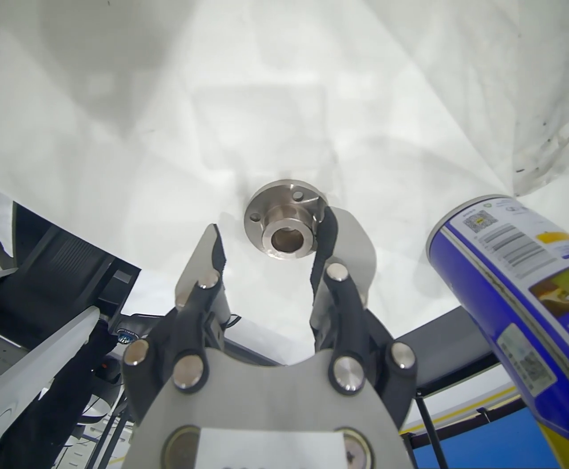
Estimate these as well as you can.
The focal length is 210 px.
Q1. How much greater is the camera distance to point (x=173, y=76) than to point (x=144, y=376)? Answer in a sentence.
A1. Point (x=173, y=76) sits 1.4 inches further back.

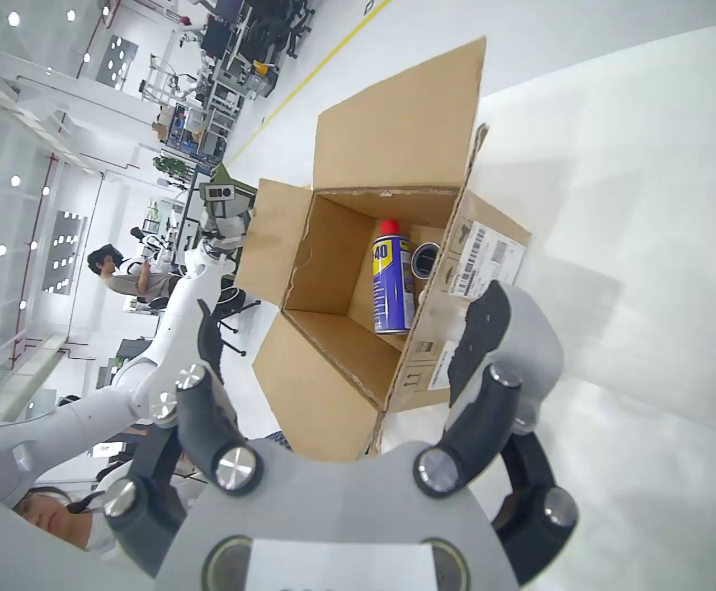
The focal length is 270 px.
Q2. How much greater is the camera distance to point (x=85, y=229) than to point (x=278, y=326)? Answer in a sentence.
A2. Point (x=85, y=229) sits 179.8 inches further back.

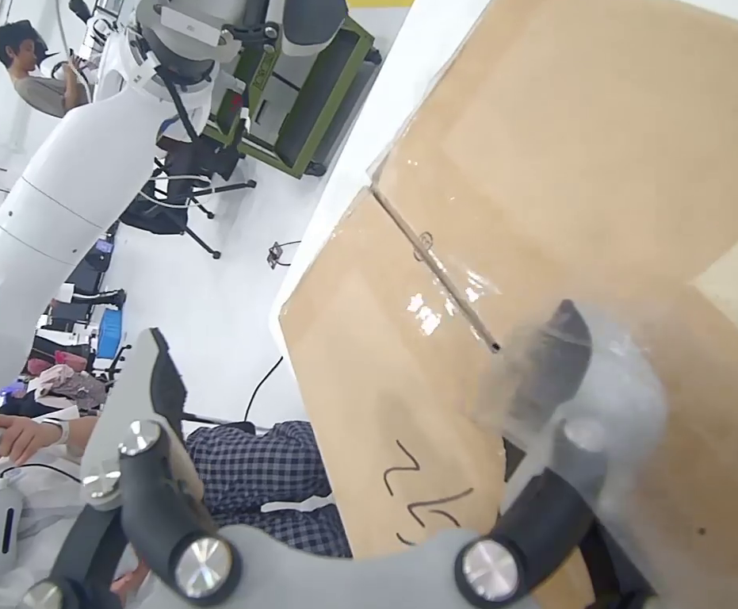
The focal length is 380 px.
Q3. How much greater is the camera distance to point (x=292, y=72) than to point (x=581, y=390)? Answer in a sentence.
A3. Point (x=292, y=72) sits 57.6 inches further back.

